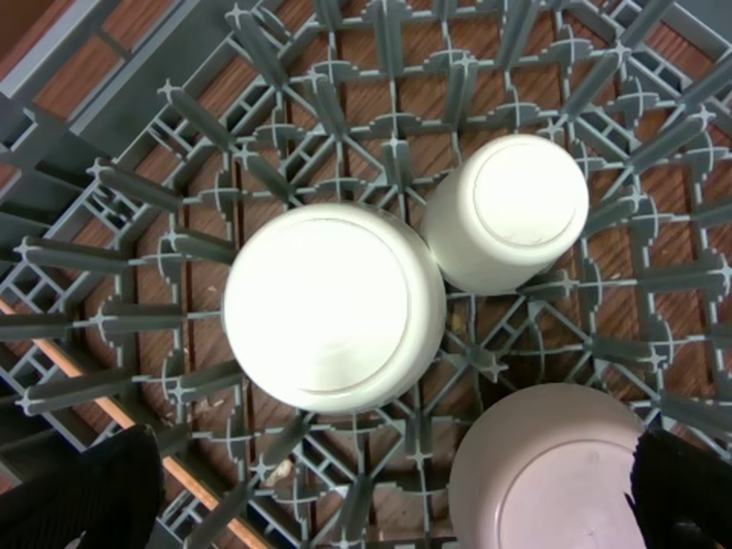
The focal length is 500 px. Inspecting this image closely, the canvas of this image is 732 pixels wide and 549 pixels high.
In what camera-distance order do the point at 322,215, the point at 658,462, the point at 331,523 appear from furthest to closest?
the point at 331,523
the point at 322,215
the point at 658,462

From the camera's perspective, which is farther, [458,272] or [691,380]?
[691,380]

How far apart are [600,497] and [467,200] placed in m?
0.146

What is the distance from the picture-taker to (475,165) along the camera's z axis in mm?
211

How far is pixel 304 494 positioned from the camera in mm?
309

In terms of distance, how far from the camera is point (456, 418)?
0.303 m

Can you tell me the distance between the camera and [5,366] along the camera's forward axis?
0.333m

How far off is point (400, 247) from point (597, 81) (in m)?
0.149

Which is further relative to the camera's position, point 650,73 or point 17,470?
point 650,73

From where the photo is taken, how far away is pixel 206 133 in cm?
30.4

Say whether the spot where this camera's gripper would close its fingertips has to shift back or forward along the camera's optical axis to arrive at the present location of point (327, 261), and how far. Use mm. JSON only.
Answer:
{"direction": "forward", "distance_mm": 139}

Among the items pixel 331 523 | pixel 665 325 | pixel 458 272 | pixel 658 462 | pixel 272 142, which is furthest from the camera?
pixel 272 142

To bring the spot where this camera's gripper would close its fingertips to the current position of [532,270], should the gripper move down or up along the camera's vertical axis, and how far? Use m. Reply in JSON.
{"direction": "up", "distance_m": 0.036}

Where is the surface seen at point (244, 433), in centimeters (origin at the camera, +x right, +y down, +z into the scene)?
(-7.7, 10.1, 32.0)

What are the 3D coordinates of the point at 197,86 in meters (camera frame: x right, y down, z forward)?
(-0.115, -0.129, 0.344)

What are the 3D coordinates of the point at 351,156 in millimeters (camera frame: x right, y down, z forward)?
(-9, -79, 329)

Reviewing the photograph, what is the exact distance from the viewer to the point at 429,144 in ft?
1.067

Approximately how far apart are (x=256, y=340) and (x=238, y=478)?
137mm

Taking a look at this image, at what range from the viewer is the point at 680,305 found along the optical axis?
305mm

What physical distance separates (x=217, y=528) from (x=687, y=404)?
26.5 cm

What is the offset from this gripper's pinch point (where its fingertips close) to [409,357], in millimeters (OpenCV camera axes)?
(16, 5, 140)

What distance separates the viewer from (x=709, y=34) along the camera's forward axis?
0.998 feet

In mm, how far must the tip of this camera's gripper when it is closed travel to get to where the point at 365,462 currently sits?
232

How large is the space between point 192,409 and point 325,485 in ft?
0.327

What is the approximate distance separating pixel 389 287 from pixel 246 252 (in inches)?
2.76

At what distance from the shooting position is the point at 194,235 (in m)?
0.263
